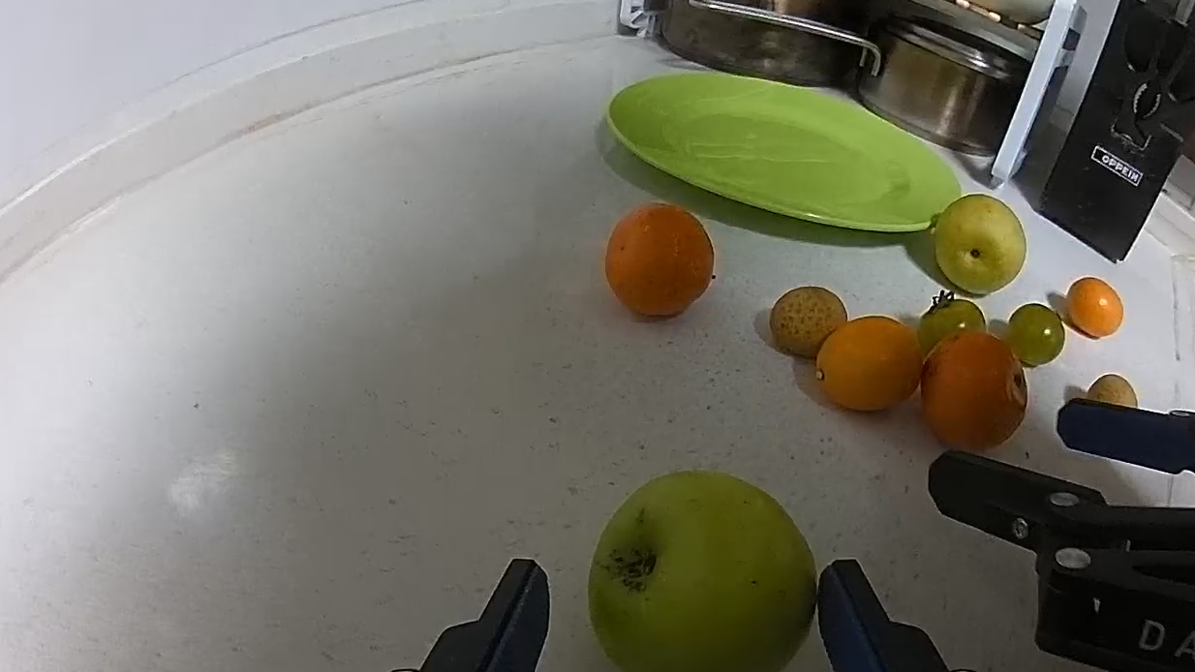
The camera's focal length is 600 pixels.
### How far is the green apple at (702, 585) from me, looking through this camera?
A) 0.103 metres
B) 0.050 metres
A

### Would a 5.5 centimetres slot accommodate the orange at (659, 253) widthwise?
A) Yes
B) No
A

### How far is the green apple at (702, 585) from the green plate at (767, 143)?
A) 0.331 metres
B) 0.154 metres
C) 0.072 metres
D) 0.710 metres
A

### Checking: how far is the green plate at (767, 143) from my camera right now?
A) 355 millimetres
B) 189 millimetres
A

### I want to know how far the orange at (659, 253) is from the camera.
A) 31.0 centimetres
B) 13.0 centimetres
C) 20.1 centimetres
C

